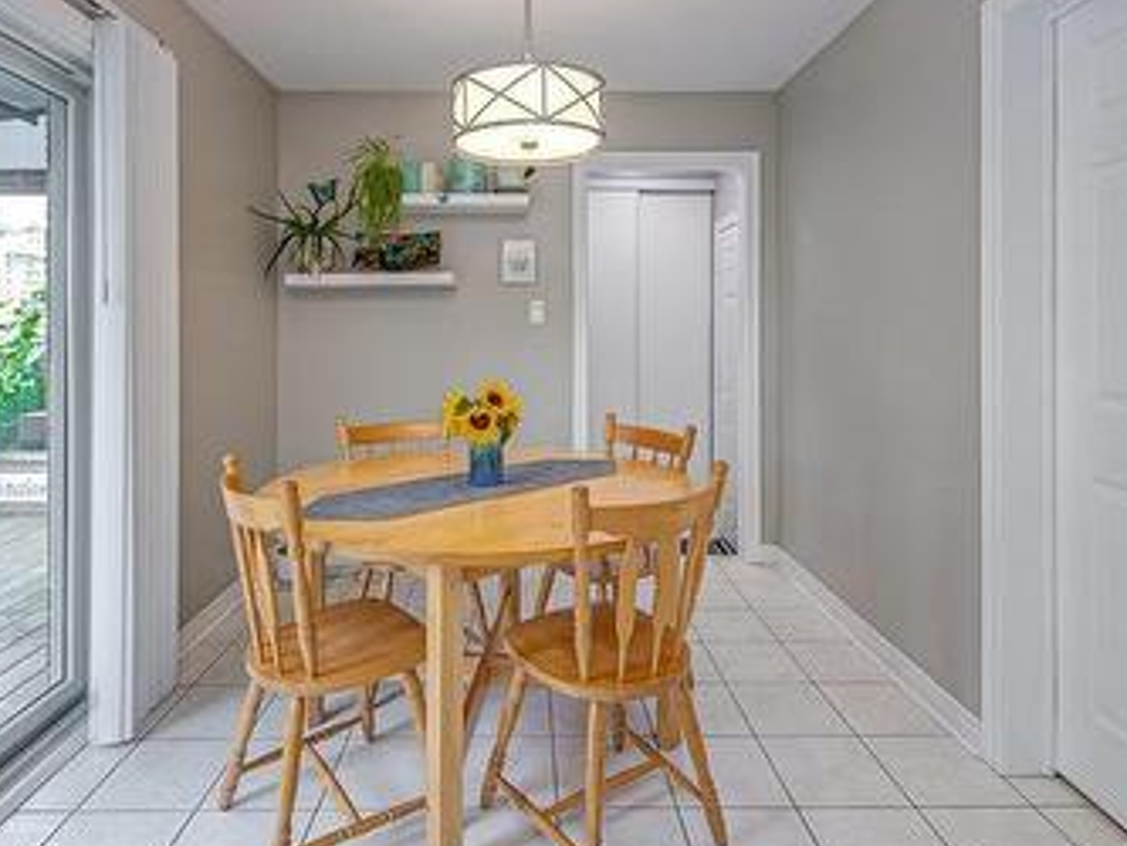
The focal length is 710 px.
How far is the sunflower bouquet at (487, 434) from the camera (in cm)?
215.8
